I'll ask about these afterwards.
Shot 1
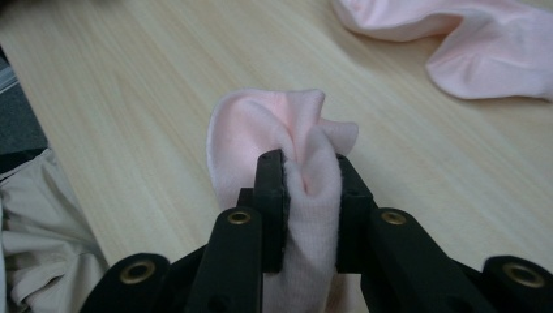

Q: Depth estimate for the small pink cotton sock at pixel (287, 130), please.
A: 4.6 inches
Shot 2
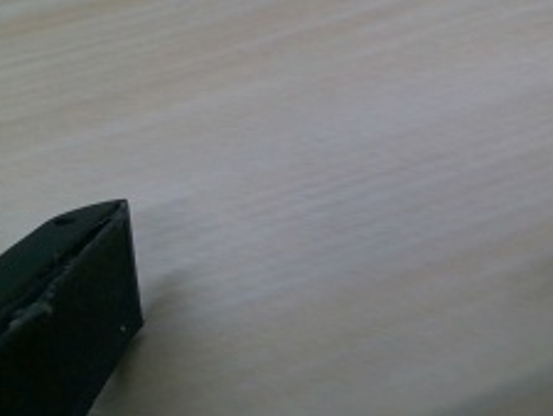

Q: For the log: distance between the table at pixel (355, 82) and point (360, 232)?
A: 1.5 inches
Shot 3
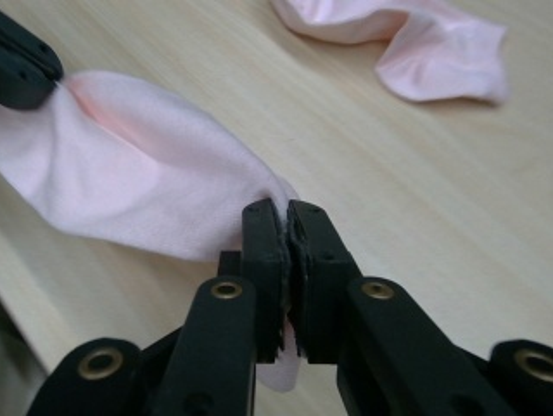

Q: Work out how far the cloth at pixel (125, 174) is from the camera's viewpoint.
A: 4.6 inches
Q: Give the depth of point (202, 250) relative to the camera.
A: 4.3 inches
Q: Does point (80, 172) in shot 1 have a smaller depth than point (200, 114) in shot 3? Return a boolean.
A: false
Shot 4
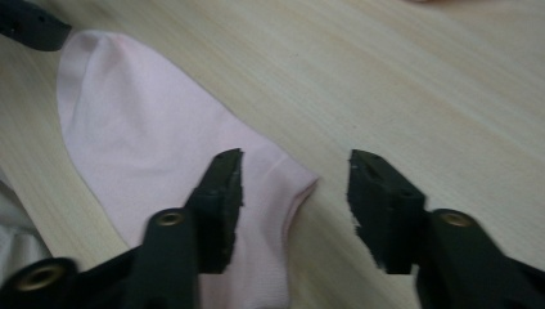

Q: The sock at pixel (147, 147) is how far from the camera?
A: 5.9 inches
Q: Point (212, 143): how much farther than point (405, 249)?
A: 2.9 inches
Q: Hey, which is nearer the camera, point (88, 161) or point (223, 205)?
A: point (223, 205)
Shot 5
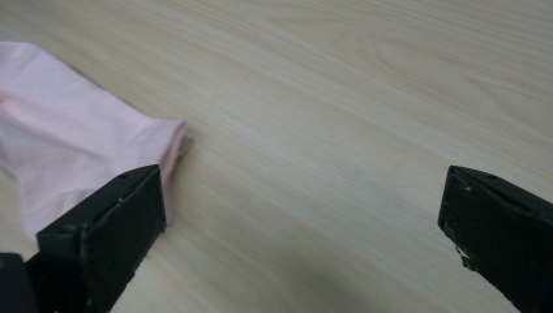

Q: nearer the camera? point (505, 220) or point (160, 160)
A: point (505, 220)
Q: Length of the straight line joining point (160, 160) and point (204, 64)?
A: 3.4 inches
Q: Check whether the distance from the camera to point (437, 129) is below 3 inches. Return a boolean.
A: false
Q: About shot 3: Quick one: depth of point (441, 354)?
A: 2.2 inches
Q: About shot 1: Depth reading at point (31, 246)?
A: 8.7 inches
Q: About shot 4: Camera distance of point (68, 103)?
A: 6.6 inches
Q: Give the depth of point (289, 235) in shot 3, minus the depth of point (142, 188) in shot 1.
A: -3.6 inches
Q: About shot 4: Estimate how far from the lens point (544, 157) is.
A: 4.9 inches
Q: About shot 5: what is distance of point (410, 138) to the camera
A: 7.2 inches
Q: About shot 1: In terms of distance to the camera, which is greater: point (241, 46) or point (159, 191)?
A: point (241, 46)
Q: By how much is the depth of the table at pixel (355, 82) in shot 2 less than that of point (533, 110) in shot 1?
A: 1.8 inches
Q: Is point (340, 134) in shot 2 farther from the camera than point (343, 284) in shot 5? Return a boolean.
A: false
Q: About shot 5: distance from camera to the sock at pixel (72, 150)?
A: 7.5 inches
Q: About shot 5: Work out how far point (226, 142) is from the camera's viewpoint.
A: 7.4 inches
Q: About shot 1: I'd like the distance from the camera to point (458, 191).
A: 6.4 inches
